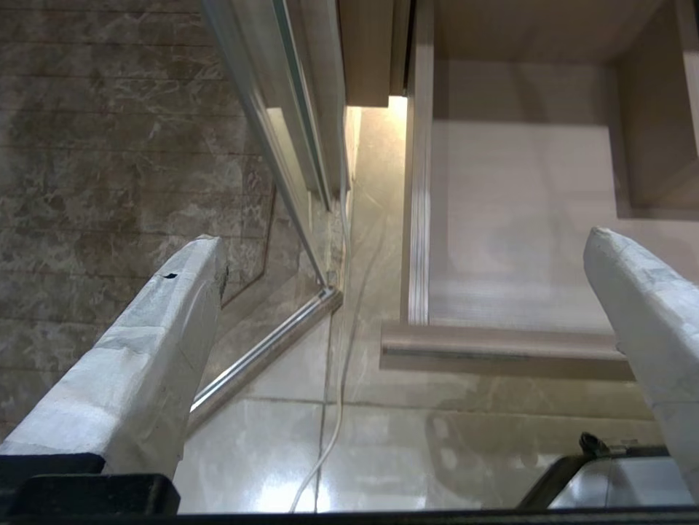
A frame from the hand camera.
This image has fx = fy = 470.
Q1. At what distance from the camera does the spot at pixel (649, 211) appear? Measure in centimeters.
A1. 49.1 centimeters.

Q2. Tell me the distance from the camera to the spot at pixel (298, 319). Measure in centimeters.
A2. 66.7 centimeters.

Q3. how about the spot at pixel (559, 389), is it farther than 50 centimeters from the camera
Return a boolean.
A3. True

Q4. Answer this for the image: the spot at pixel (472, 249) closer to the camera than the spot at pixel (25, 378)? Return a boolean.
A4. True

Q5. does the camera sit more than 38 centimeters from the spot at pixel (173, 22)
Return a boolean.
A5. True

